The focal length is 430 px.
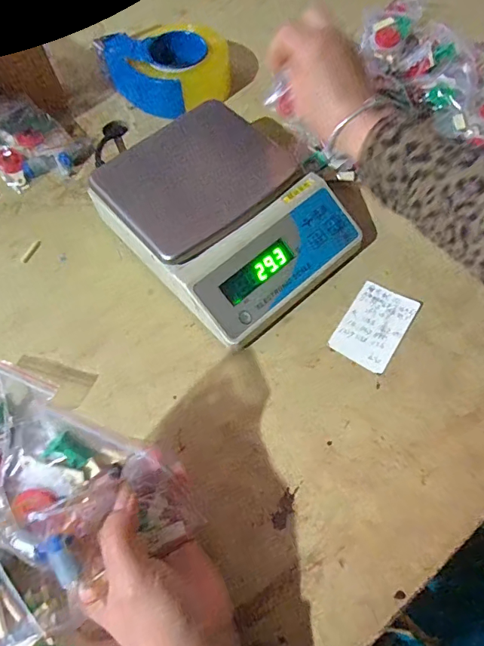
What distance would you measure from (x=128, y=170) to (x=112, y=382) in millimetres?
215

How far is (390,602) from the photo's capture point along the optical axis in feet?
1.08

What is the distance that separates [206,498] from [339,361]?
0.18 metres

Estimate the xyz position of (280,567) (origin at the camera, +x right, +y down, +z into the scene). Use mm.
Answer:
(30, 194, 345)

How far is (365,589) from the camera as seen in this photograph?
33.6 centimetres

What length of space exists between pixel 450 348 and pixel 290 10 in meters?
0.60

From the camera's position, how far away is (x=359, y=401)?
403mm

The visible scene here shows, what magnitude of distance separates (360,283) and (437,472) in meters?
0.20

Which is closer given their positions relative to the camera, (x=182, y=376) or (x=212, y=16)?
(x=182, y=376)

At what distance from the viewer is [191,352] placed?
43.8 centimetres

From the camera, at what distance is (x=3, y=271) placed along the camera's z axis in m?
0.49

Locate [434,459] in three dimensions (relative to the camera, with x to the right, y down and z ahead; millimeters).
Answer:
(167, 118, 375)

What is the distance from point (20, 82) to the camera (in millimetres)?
560

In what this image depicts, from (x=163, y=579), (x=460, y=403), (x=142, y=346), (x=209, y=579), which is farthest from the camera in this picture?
(x=142, y=346)

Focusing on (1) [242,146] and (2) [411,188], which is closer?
(2) [411,188]

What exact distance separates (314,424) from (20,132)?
0.50 metres

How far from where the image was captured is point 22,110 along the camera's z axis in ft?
1.81

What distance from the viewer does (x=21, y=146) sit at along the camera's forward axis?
550 millimetres

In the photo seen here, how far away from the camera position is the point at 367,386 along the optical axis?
0.41 m

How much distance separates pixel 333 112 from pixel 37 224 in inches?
14.30

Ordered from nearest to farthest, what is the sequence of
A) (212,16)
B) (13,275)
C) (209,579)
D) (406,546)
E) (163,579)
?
(163,579), (209,579), (406,546), (13,275), (212,16)

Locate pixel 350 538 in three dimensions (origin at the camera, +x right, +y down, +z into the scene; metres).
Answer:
(0.089, 0.175, 0.352)

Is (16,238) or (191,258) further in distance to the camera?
(16,238)
